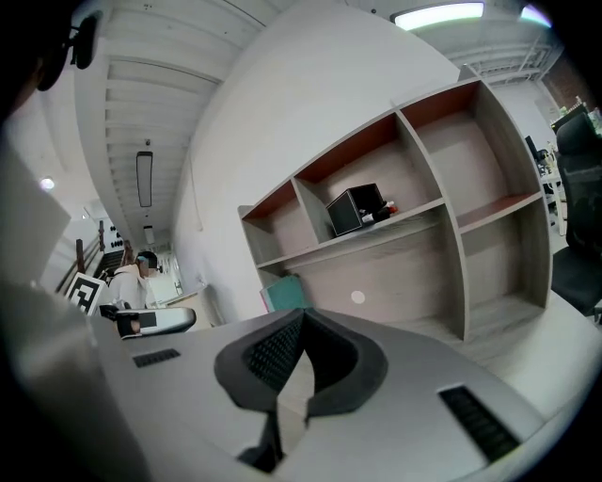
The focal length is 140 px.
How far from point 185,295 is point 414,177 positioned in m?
1.49

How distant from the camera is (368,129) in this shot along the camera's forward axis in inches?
10.29

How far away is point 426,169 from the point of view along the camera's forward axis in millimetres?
225

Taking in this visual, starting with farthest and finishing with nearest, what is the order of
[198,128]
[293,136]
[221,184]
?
[198,128], [221,184], [293,136]

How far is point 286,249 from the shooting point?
2.051ft

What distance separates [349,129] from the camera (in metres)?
0.38

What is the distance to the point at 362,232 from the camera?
0.986 feet

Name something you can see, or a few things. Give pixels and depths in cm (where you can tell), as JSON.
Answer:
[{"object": "teal book", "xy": [286, 293], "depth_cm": 53.4}, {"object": "person", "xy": [141, 283]}, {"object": "black box", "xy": [356, 209], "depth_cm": 27.4}]

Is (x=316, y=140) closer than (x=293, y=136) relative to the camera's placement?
Yes

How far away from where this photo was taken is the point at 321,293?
1.812ft

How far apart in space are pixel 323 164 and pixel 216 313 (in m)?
2.00

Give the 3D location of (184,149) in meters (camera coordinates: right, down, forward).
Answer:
(-1.727, -1.303, 1.480)

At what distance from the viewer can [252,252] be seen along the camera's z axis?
555mm

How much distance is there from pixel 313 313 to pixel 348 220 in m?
0.25

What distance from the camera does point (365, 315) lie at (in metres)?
0.46

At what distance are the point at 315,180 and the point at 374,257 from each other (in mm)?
317

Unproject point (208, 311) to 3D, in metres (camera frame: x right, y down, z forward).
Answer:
(-1.472, 1.100, 1.796)
